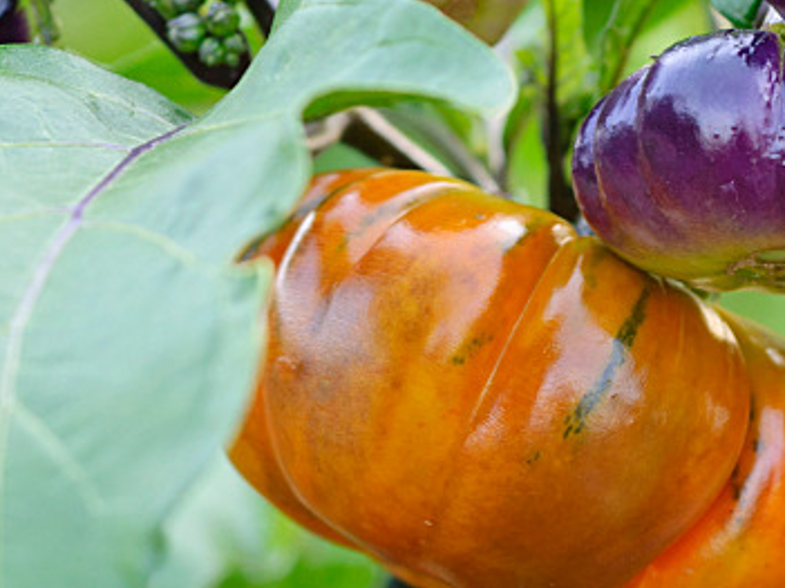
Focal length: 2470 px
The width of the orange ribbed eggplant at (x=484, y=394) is 0.056m.
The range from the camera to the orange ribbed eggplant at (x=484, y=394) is 0.262m.
